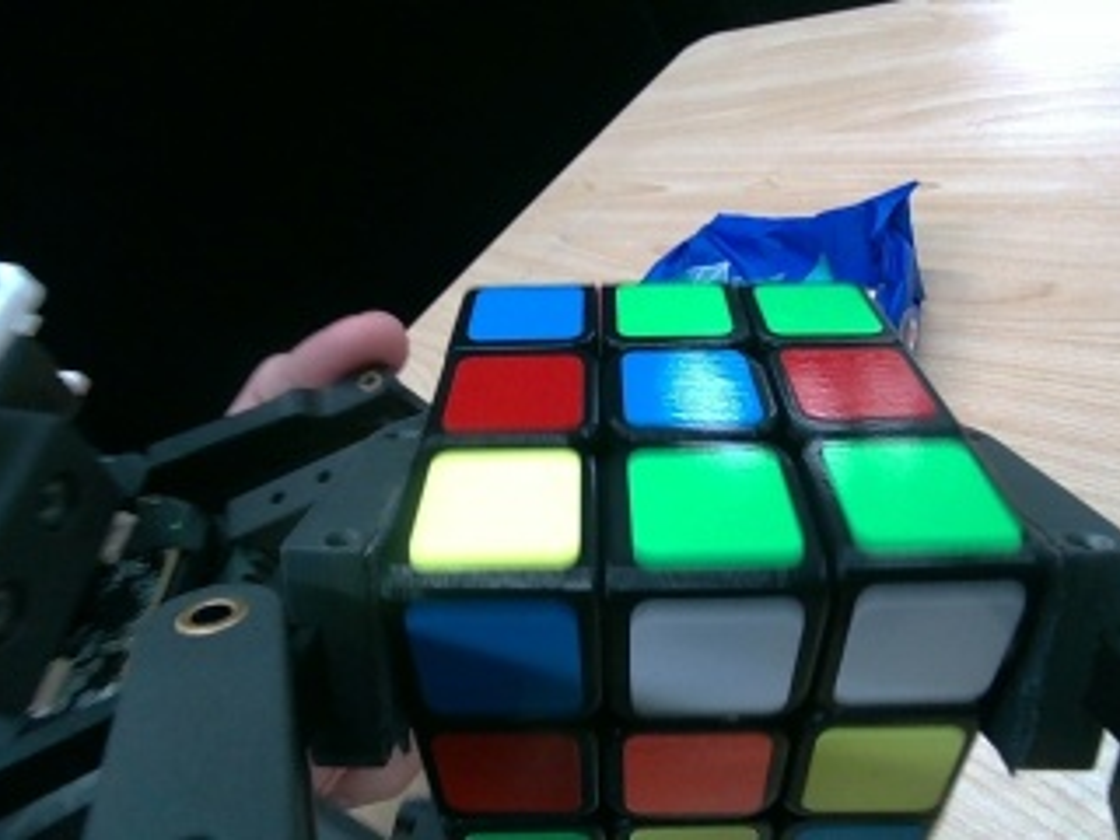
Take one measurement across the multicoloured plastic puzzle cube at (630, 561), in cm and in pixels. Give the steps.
Physical size: about 5.7 cm
Opposite edges: (390, 561), (1030, 561)
Apparent size = 1030 - 390 = 640 px
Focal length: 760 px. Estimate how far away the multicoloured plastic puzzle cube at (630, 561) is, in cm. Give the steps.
Depth = focal length * physical size / apparent size = 760 * 5.7 / 640 = 6.8 cm
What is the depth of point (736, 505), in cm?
7.1
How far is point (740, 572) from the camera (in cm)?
6.6
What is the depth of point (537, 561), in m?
0.066
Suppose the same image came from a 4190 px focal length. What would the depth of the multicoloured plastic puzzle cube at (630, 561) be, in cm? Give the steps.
Depth = focal length * physical size / apparent size = 4190 * 5.7 / 640 = 37.3 cm
